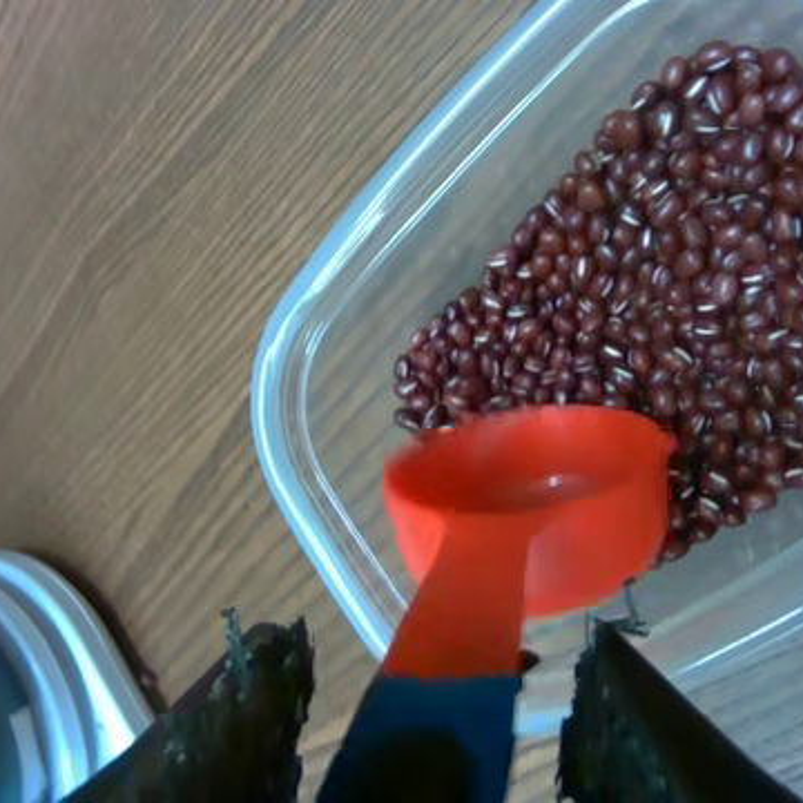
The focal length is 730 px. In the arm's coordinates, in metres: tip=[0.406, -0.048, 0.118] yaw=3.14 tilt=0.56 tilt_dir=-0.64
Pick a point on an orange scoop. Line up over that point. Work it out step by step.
Orange scoop: at (527, 491)
Where the gripper would land: (651, 478)
Error right in the image ≈ -0.015 m
Error up in the image ≈ 0.007 m
Image right, in the arm's axes = (cos(yaw), sin(yaw)) = (cos(3.14), sin(3.14)) = (-1.000, 0.002)
Image up, in the arm's axes = (-sin(yaw), cos(yaw)) = (-0.002, -1.000)
Move = error right * image right + error up * image up = -0.015 * (-1.000, 0.002) + 0.007 * (-0.002, -1.000) = (0.015, -0.007) m
Target = tip + move = (0.406, -0.048) + (0.015, -0.007) = (0.421, -0.055) m
Distance to move = sqrt(0.015^2 + (-0.007)^2) = 0.017 m
Lined up already (within 0.02 m)? 0.017 < 0.02, so yes
